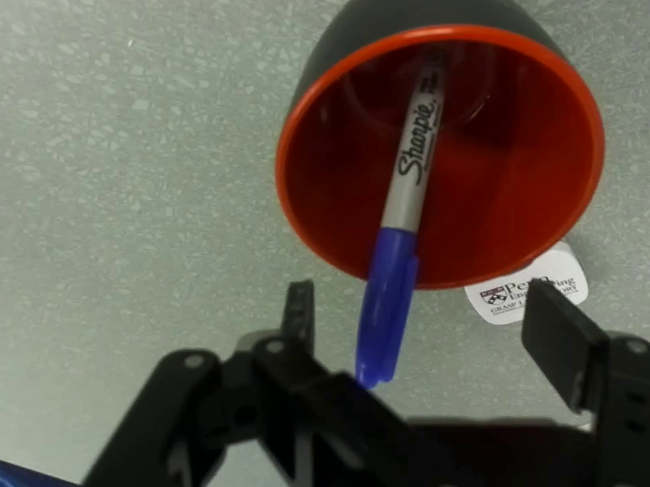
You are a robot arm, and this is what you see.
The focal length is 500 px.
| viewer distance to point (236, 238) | 11.2 in |
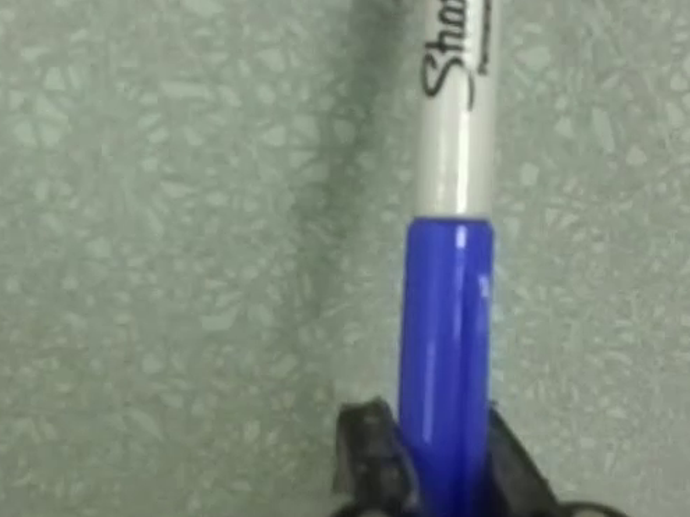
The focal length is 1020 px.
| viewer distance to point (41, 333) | 8.4 in |
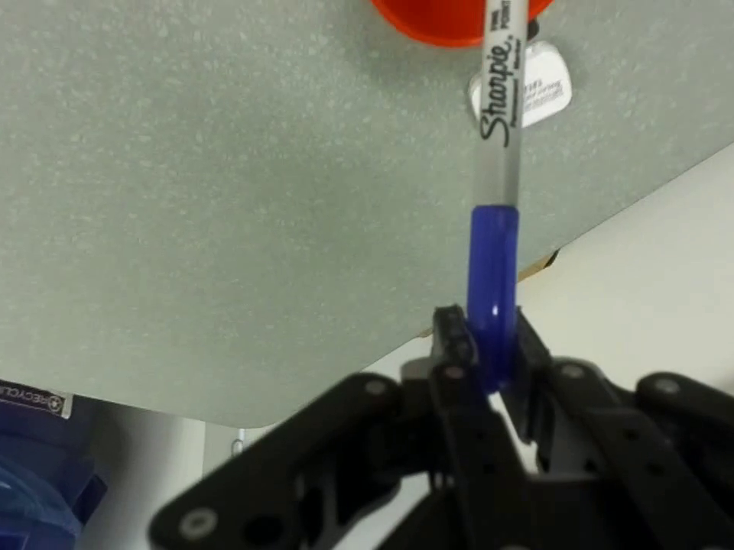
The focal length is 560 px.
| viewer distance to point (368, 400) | 4.5 in |
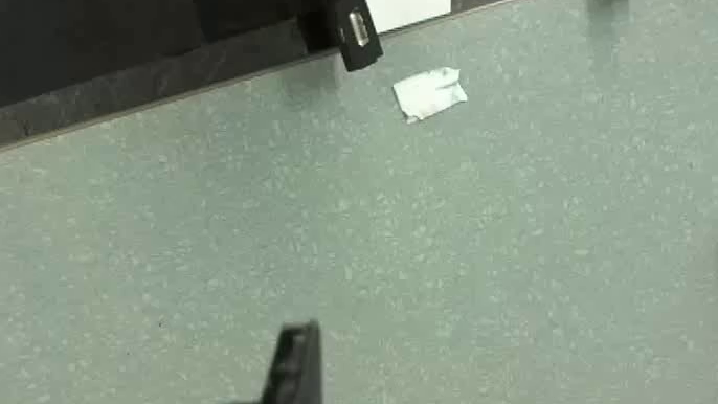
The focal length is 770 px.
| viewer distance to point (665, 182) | 20.2 in |
